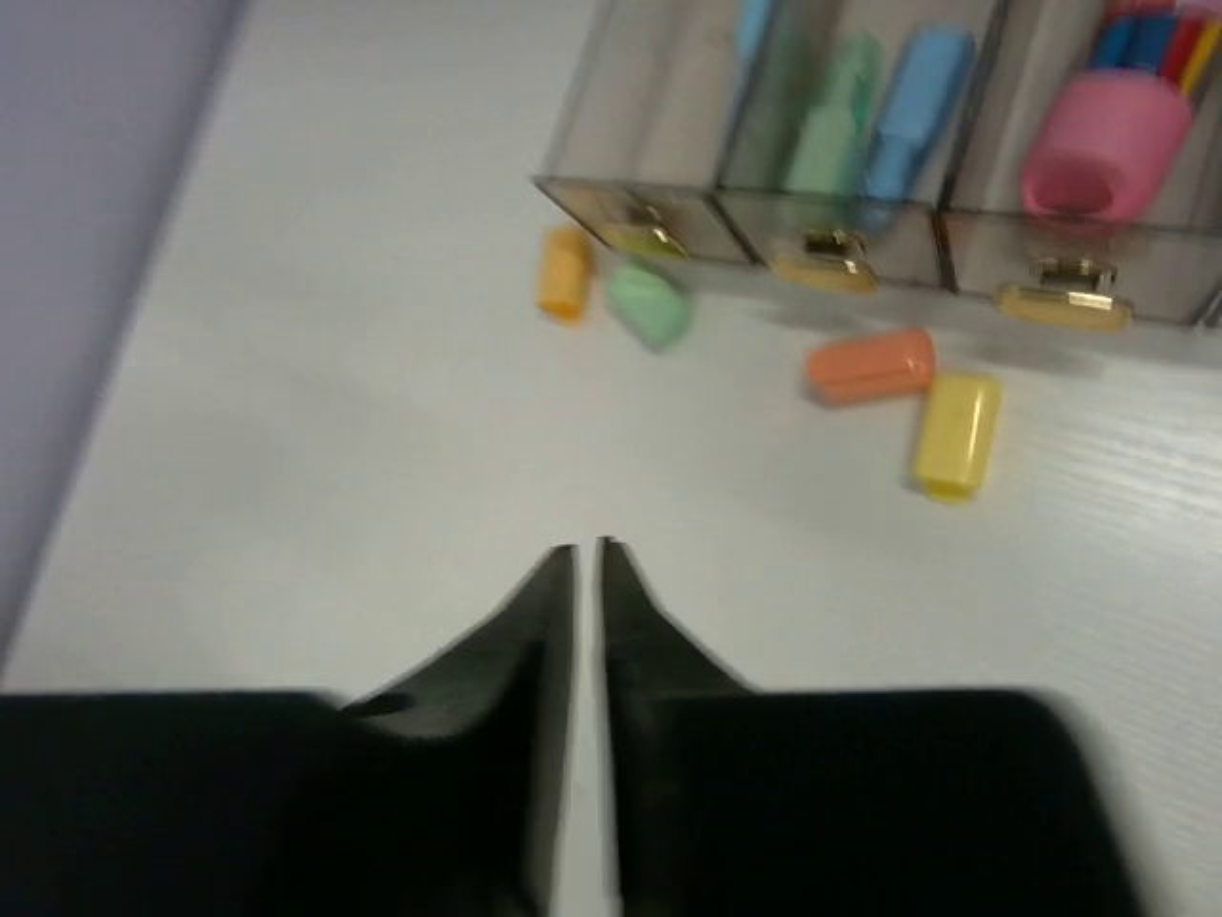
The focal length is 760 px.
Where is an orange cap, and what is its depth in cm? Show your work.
Position in the image: (888, 363)
Opposite edges: (808, 379), (934, 358)
Apparent size = sqrt((934 - 808)^2 + (379 - 358)^2) = 128 px
Real size: about 4.6 cm
Depth = focal length * real size / apparent size = 760 * 4.6 / 128 = 27.3 cm
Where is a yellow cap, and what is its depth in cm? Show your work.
Position in the image: (965, 402)
Opposite edges: (944, 500), (970, 375)
Apparent size = sqrt((970 - 944)^2 + (500 - 375)^2) = 128 px
Real size: about 4.6 cm
Depth = focal length * real size / apparent size = 760 * 4.6 / 128 = 27.3 cm
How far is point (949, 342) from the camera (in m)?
0.285
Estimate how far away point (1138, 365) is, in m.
0.255
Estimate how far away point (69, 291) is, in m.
0.532
